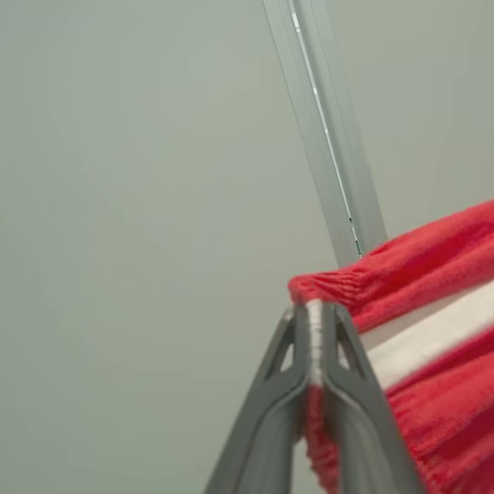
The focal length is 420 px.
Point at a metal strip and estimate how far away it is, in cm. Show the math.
Position in the image: (306, 54)
Endpoints: (301, 133), (354, 119)
Apparent size = √((354 - 301)² + (133 - 119)²) = 55 px
Real size ≈ 6.8 cm
Distance from the camera = focal length × real size / apparent size = 420 × 6.8 / 55 = 51.9 cm
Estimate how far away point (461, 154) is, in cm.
52.7
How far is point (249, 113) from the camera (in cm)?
47.4
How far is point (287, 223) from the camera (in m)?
0.495
